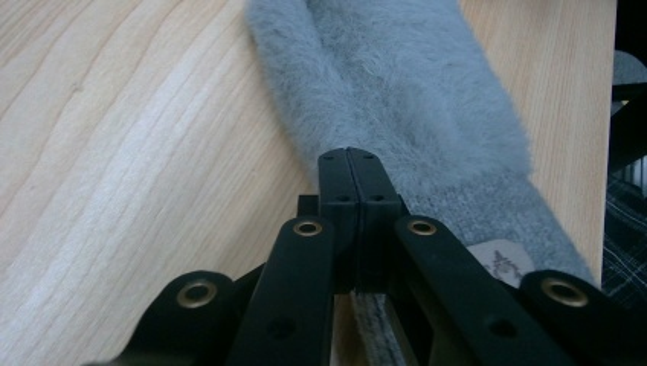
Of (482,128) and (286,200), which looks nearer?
(286,200)

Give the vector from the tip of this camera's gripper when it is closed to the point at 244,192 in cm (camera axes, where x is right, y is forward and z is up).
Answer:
(-4.0, 1.5, -0.2)

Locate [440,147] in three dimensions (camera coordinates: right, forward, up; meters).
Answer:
(0.052, 0.149, 0.016)

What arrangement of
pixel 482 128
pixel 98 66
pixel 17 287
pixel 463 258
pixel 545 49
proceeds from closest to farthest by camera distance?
pixel 463 258 < pixel 17 287 < pixel 98 66 < pixel 482 128 < pixel 545 49

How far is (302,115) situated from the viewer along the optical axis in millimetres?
129

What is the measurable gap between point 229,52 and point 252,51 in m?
0.01

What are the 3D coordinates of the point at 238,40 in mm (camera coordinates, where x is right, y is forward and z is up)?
(-39, 151, 65)

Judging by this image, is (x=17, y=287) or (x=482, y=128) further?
(x=482, y=128)

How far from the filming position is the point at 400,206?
0.08 m

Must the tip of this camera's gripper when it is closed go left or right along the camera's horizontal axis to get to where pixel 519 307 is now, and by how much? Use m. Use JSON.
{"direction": "right", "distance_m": 0.022}

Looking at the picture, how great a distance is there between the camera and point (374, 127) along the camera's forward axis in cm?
14.6

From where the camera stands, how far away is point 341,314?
0.344ft

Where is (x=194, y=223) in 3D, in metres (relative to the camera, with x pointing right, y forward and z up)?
(-0.046, 0.118, -0.014)

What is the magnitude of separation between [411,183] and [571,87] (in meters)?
0.14

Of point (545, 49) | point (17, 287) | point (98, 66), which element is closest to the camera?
point (17, 287)

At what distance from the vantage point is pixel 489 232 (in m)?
0.13

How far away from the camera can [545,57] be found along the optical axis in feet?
0.66

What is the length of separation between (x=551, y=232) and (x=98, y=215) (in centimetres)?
17.2

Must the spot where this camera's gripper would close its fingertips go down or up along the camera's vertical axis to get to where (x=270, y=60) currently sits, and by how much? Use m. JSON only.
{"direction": "up", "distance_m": 0.054}

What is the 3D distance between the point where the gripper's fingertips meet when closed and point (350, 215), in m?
0.03

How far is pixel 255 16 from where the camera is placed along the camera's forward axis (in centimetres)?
14.8

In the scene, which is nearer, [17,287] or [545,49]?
[17,287]

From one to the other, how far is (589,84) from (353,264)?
21.1 centimetres

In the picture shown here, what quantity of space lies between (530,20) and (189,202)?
0.23 metres

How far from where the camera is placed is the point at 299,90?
133 millimetres

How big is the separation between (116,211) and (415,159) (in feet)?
0.39

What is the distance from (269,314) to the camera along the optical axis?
5.3 centimetres
